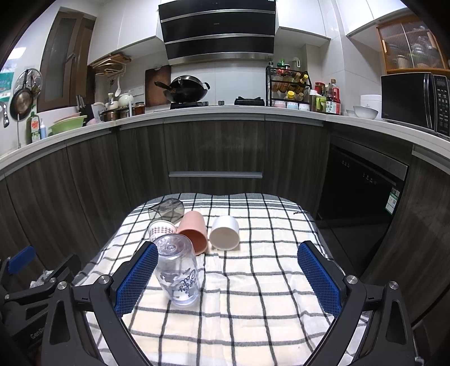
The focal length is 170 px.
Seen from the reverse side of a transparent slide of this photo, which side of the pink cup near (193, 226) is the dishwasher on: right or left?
left
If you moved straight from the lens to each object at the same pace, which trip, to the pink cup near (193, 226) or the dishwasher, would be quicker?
the pink cup
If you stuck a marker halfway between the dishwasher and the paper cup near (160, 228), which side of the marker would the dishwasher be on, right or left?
right
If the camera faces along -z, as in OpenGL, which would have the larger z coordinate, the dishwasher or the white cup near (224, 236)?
the white cup
